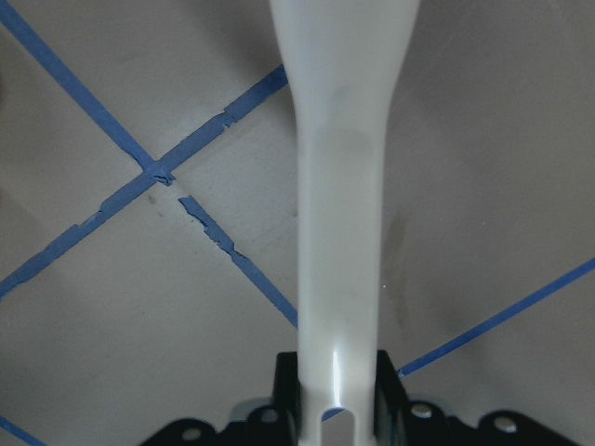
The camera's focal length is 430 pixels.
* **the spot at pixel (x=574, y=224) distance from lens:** 297mm.
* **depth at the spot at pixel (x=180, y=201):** 265mm.
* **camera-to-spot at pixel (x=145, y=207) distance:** 264mm.
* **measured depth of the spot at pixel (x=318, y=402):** 132mm.
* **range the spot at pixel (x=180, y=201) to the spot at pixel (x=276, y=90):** 88mm.
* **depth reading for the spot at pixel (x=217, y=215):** 271mm.
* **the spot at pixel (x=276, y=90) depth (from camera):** 241mm.
